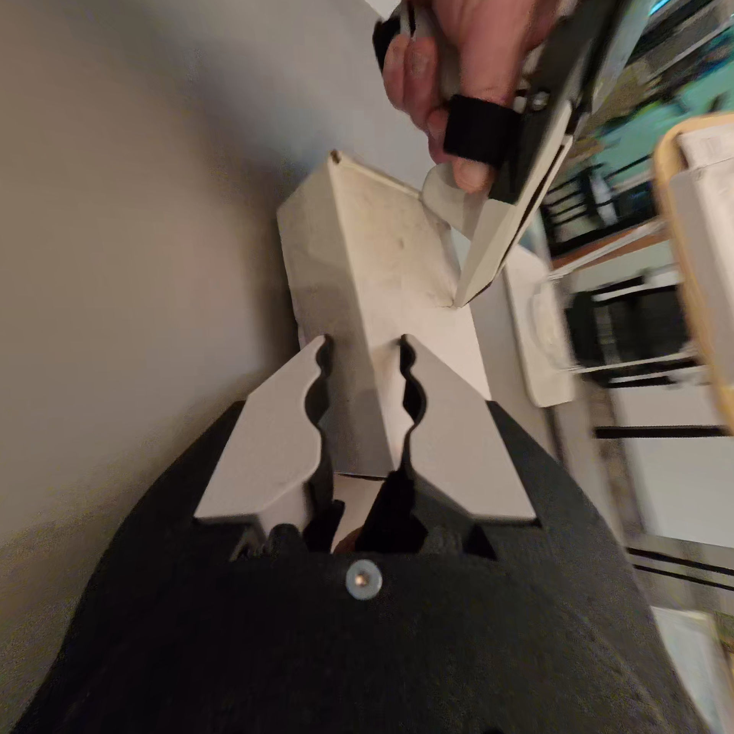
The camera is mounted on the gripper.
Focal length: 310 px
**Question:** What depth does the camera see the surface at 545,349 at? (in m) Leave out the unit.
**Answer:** 0.435

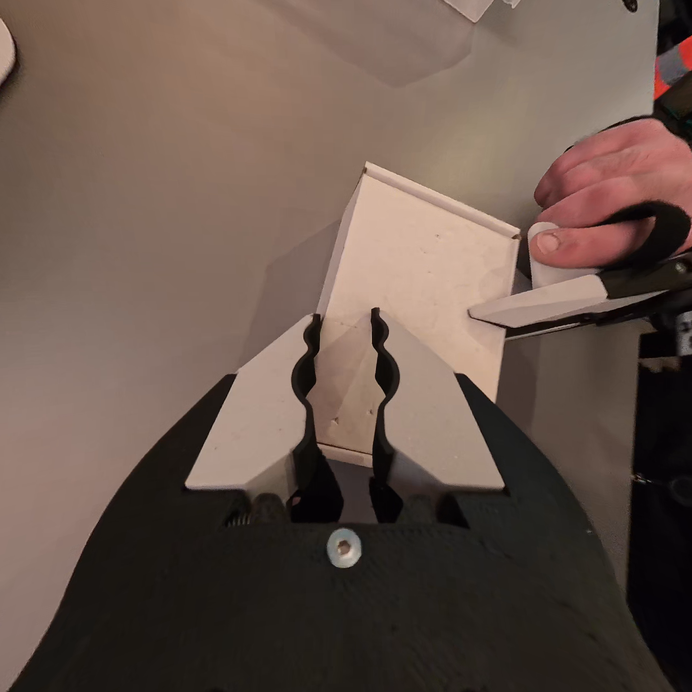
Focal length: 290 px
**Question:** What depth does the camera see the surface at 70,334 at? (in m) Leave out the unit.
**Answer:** 0.152

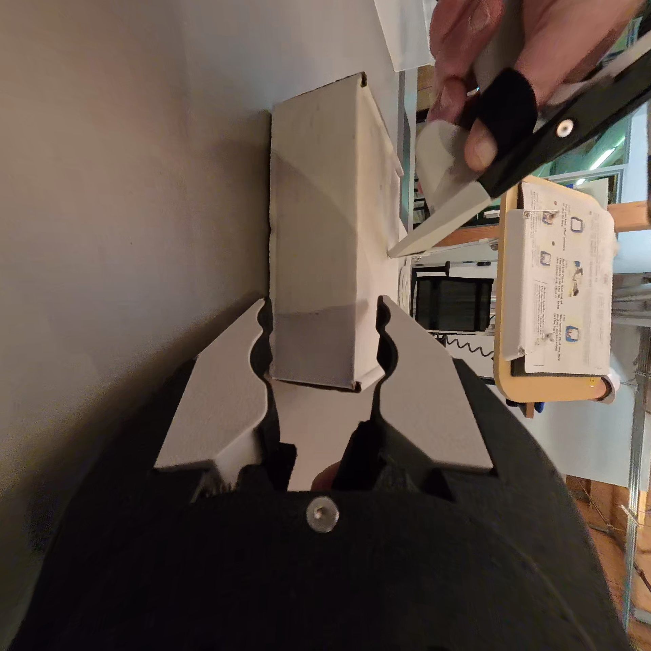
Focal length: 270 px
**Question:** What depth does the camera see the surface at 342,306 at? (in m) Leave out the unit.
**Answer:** 0.131

